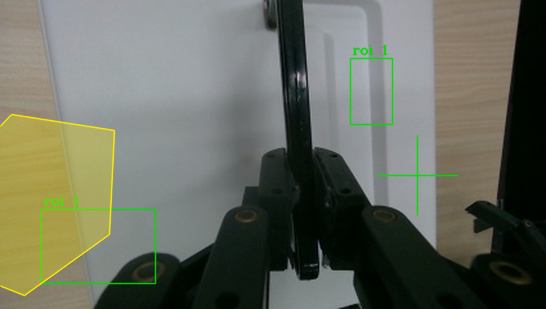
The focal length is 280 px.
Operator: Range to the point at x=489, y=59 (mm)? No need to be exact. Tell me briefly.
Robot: That's 341mm.
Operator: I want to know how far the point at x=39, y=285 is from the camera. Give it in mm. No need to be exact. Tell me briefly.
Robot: It's 248mm away.
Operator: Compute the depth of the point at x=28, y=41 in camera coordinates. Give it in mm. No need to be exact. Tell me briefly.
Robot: Approximately 211mm.
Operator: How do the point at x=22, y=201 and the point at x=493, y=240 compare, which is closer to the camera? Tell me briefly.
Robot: The point at x=22, y=201 is nearer.
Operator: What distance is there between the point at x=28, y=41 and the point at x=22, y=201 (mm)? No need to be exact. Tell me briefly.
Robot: I get 127mm.
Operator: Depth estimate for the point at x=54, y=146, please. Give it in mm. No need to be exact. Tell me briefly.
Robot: Its depth is about 227mm.
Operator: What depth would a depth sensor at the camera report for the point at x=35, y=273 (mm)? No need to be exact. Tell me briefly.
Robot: The point at x=35, y=273 sits about 245mm away.
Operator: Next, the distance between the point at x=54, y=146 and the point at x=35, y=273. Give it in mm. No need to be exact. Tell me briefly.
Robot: Roughly 117mm in a straight line.
